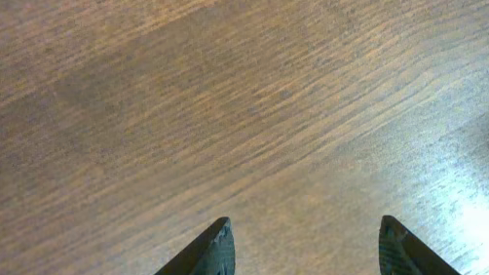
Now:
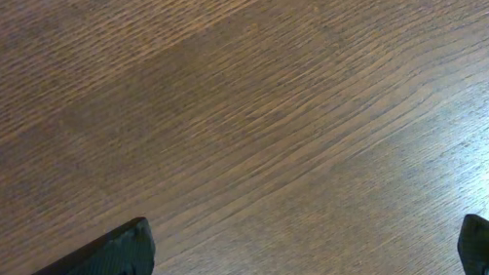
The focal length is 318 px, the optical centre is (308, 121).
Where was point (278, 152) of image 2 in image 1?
[283, 132]
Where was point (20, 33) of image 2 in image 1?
out of view
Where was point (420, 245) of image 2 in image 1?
[417, 227]
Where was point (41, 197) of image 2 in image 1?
[31, 173]
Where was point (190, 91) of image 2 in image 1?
[196, 66]
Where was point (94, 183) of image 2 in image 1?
[89, 160]
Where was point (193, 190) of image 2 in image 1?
[195, 169]
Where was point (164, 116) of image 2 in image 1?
[167, 91]
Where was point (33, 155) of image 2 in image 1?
[23, 128]
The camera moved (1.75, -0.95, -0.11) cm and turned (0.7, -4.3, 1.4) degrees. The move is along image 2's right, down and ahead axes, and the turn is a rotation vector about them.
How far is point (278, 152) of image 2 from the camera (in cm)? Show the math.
Match in image 1: (283, 132)
Lens distortion: small
Without the rotation = (283, 132) rotated by (-0.7, 4.3, -1.4) degrees = (307, 136)
Disparity in x = 307 - 278 = 29 px
Pixels from centre = 307 - 308 = -1 px
Depth = (focal length * move right - pixels from centre * move ahead) / disparity = (318 * 1.75 - (-1) * (-0.11)) / 29 = (556.5 - 0.11) / 29 = 556.39 / 29 = 19.2 cm
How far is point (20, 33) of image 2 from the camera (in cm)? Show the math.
Match in image 1: out of view, so can't triangulate
Depth by eye ≈ 16.1 cm
